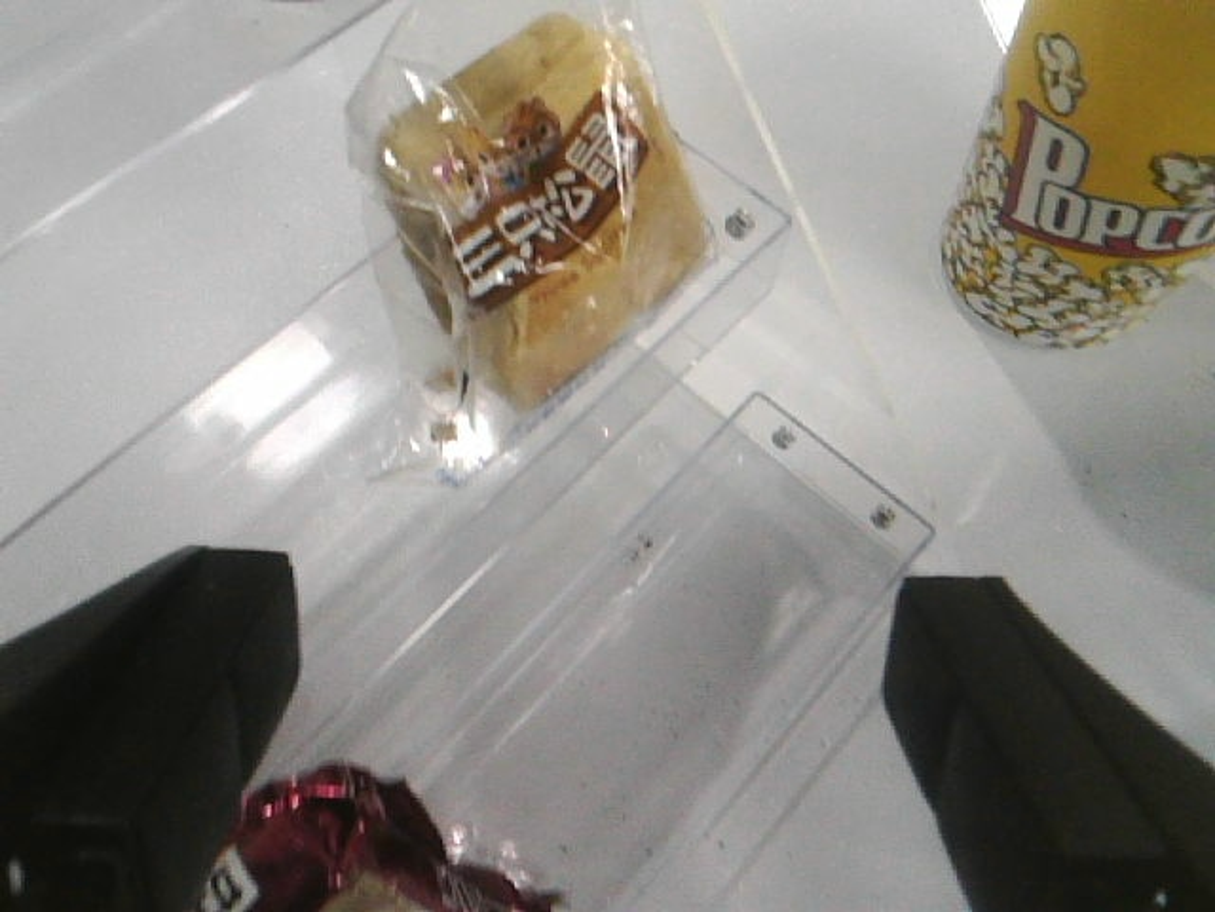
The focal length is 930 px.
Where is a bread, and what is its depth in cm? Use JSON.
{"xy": [542, 314], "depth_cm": 22.7}
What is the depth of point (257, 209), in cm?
42.6
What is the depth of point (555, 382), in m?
0.246
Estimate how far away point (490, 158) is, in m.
0.211
